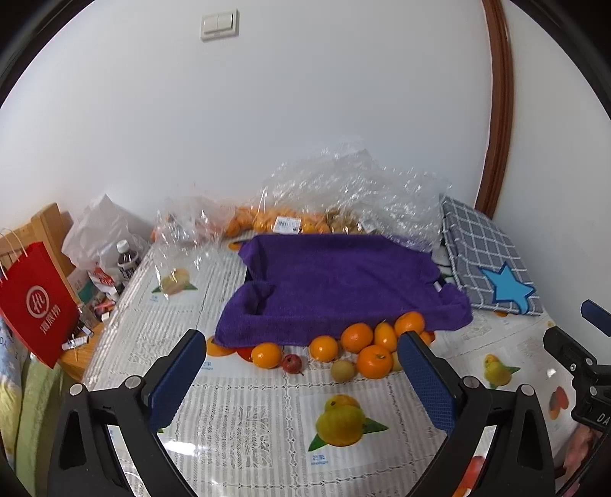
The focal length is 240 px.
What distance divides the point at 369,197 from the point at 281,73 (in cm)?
35.8

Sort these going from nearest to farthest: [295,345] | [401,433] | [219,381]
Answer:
[401,433] → [219,381] → [295,345]

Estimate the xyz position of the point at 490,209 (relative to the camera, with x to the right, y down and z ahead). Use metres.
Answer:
(0.630, -0.186, 0.579)

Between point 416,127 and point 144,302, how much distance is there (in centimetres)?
73.2

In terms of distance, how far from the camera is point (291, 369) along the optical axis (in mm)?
252

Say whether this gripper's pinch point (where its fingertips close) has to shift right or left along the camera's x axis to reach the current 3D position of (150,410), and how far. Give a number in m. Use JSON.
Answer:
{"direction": "left", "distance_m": 0.050}

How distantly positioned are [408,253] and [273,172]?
337mm

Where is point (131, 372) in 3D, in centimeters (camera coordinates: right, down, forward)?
(-22.9, 14.4, 23.0)

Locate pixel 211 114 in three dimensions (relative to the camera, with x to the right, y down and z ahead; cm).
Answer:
(-21.3, -35.7, 44.2)

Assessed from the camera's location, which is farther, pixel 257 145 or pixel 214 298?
pixel 257 145

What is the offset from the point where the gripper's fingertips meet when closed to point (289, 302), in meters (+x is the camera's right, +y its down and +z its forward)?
(-0.018, 0.020, 0.219)

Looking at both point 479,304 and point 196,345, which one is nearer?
point 196,345

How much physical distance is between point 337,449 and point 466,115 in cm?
81.6

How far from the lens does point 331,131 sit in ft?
1.633

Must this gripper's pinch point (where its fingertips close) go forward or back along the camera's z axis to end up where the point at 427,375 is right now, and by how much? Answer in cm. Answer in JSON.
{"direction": "back", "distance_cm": 5.2}

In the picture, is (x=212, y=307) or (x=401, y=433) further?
(x=212, y=307)

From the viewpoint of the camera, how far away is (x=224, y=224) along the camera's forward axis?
0.468 m

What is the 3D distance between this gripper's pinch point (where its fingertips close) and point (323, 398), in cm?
15.7

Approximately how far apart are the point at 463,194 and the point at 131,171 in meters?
1.005

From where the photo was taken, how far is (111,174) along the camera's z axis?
18.75 inches

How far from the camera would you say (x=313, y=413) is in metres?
0.219

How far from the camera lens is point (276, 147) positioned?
51.1cm

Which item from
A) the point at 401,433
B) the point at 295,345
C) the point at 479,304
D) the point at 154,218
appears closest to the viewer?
the point at 401,433

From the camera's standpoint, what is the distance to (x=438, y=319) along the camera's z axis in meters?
0.300

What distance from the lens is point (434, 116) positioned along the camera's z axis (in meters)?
0.470

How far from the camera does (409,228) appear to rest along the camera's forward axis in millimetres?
462

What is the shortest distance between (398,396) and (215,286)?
0.323 metres
